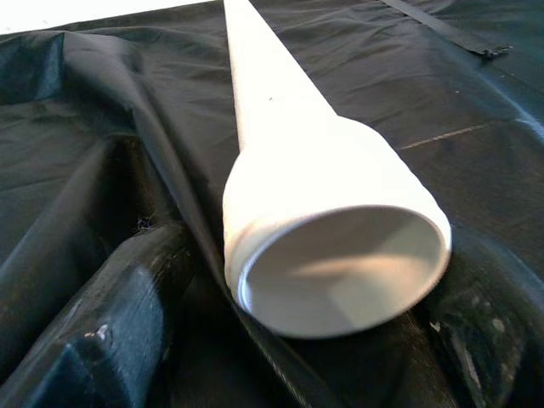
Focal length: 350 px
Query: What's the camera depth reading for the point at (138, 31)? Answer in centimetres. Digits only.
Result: 29.2
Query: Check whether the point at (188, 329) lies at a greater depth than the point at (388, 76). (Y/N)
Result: N.
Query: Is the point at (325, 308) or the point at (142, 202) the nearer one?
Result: point at (325, 308)
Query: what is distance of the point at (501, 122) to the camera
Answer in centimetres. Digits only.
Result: 13.4
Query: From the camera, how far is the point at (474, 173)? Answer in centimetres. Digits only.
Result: 11.4
